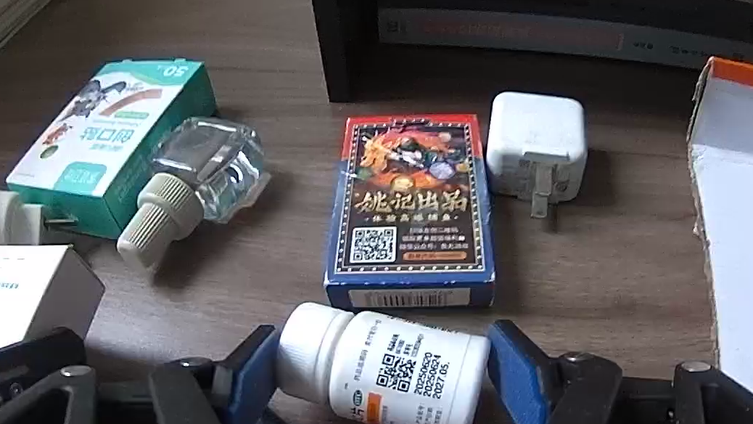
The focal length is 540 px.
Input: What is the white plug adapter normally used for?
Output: It is used to draw power from a wall outlet to charge or run devices.
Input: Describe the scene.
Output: A gripper with blue pads holds a white bottle above a brown wood-grain surface. Around it are a red and blue card box, a white plug adapter, a green and white box and a clear refill bottle. A dark frame and parts of other white boxes show at the edges.
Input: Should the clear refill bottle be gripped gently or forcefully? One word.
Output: Gently
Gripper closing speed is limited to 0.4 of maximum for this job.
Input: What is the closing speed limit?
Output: The closing speed limit is 0.4 of maximum.
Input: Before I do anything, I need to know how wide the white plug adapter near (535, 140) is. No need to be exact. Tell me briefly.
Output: Side to side, the width of the white plug adapter near (535, 140) is about 41 mm.
